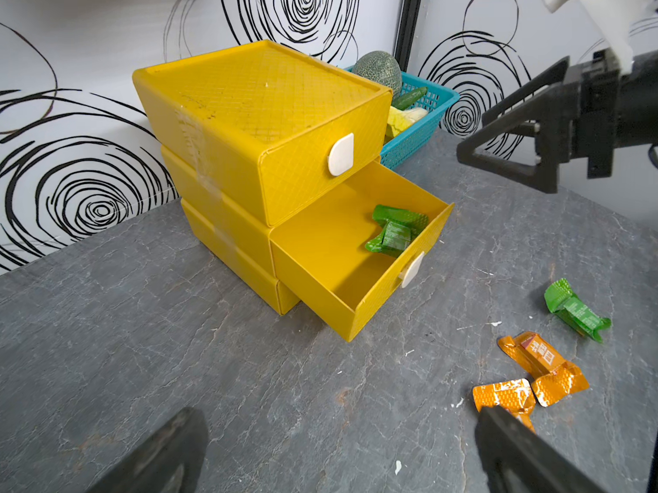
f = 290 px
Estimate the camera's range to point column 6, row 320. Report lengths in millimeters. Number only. 375
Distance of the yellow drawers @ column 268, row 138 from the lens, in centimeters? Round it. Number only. 24
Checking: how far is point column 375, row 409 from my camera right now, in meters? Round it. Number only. 0.32
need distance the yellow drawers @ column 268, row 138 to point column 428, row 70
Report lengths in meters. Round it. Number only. 0.71
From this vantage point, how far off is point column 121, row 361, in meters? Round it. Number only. 0.35
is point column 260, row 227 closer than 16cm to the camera No.
